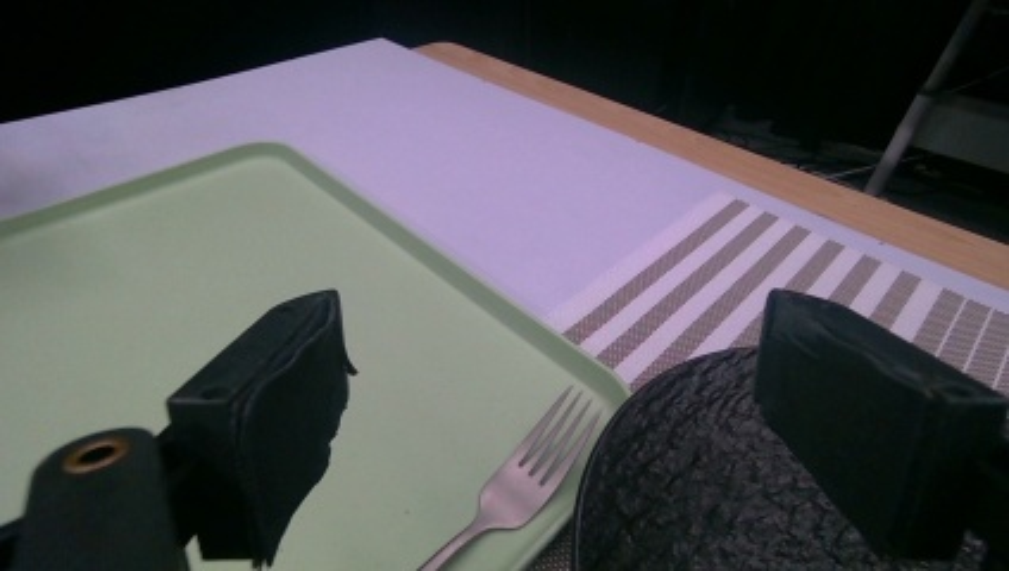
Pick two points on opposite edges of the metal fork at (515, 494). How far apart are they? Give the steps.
Actual size ≈ 2.3 cm
Endpoints: (494, 476), (537, 513)
Size in the image = sqrt((537 - 494)^2 + (513 - 476)^2) = 57 px
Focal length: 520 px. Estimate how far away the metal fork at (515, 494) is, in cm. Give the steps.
Depth = focal length * actual size / size in the image = 520 * 2.3 / 57 = 21.0 cm
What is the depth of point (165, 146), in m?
0.447
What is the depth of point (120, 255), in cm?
32.4
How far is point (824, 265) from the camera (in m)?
0.327
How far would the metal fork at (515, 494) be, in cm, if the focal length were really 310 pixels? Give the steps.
Depth = focal length * actual size / size in the image = 310 * 2.3 / 57 = 12.5 cm
